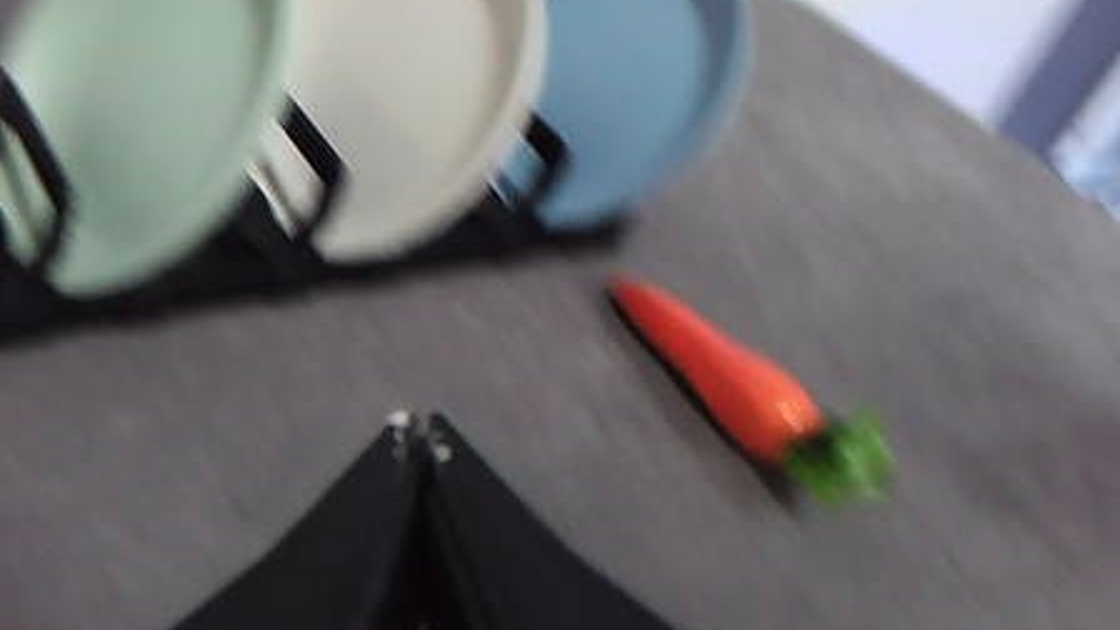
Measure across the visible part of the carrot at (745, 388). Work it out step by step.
True size ≈ 4.1 cm
Edges: (721, 429), (764, 358)
Size in pixels = √((764 − 721)² + (429 − 358)²) = 83 px
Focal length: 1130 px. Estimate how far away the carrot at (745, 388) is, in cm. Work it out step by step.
Distance from the camera = focal length × true size / size in pixels = 1130 × 4.1 / 83 = 55.8 cm
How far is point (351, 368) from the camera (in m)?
0.526
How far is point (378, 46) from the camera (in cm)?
58.7
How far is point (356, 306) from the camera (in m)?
0.561
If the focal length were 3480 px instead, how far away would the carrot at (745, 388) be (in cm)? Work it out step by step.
Distance from the camera = focal length × true size / size in pixels = 3480 × 4.1 / 83 = 171.9 cm
